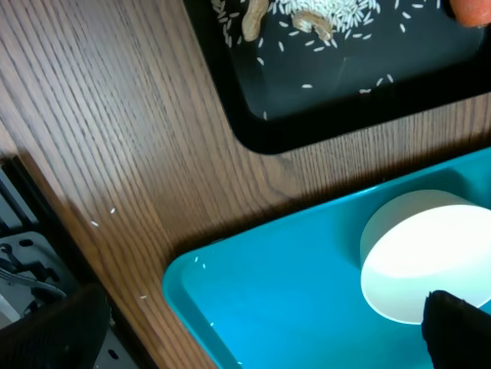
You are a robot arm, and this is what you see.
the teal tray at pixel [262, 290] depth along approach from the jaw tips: 0.18 m
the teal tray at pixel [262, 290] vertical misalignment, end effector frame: 0.16 m down
